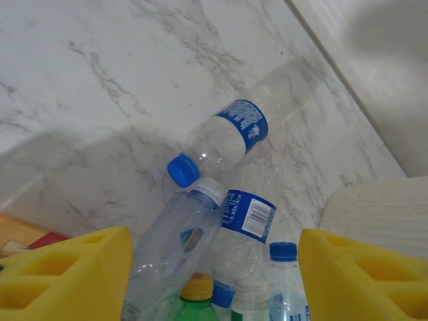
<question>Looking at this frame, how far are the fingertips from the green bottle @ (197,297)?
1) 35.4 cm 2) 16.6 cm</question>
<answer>2</answer>
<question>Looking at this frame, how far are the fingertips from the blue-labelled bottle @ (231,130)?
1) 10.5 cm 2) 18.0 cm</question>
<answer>2</answer>
